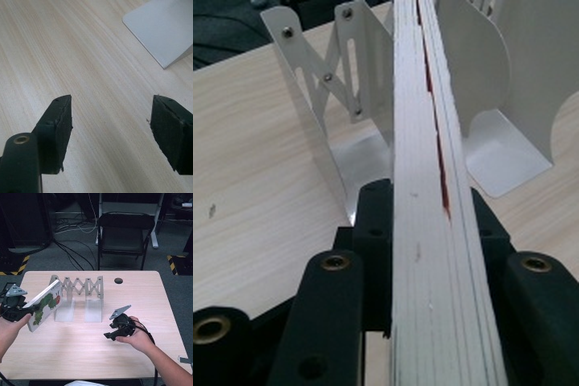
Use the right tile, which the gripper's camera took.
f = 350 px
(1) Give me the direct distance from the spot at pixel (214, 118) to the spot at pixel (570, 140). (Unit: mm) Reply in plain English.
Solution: The 3D distance between the spot at pixel (214, 118) and the spot at pixel (570, 140) comes to 418 mm.
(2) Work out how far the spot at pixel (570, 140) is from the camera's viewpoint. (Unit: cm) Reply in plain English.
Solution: In camera coordinates, the spot at pixel (570, 140) has a depth of 39.3 cm.
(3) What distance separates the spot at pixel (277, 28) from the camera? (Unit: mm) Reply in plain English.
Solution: Looking through the camera, the spot at pixel (277, 28) is about 254 mm away.
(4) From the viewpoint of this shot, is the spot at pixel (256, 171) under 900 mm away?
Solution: yes
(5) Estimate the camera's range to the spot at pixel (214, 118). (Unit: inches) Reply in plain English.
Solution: The estimated depth of the spot at pixel (214, 118) from the camera is 16.6 in.
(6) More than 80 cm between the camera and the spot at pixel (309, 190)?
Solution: no
